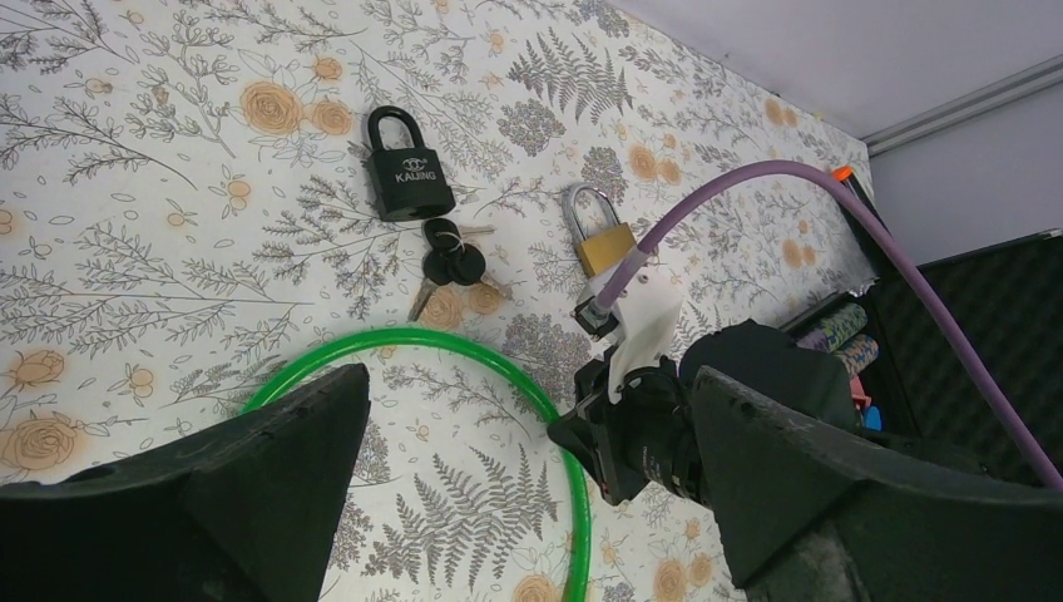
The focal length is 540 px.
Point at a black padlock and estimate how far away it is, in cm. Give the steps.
Location: (415, 195)
Opposite edges: (369, 170), (436, 155)
Span in the image = √((436 - 369)² + (170 - 155)²) = 69 px
True span ≈ 5.2 cm
Distance = focal length · true span / span in the image = 540 · 5.2 / 69 = 40.7 cm
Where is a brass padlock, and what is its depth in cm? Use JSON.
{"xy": [603, 250], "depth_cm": 49.7}
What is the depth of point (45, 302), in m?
0.29
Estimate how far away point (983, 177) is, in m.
0.76
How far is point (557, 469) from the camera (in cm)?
44.5
